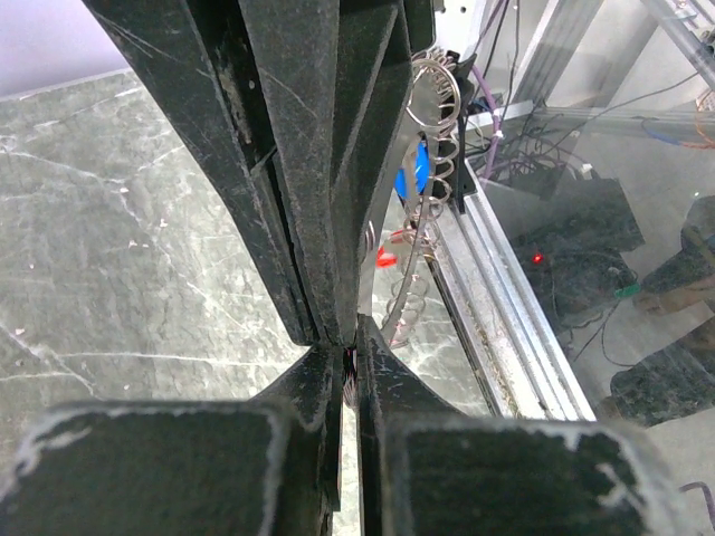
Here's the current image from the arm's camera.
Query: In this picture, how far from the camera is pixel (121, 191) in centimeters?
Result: 53.6 cm
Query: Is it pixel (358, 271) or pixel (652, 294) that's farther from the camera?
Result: pixel (652, 294)
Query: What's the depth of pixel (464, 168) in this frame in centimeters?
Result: 53.8 cm
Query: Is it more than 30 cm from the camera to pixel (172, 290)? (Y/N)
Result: Y
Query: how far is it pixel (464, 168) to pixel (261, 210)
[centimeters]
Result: 49.1 cm
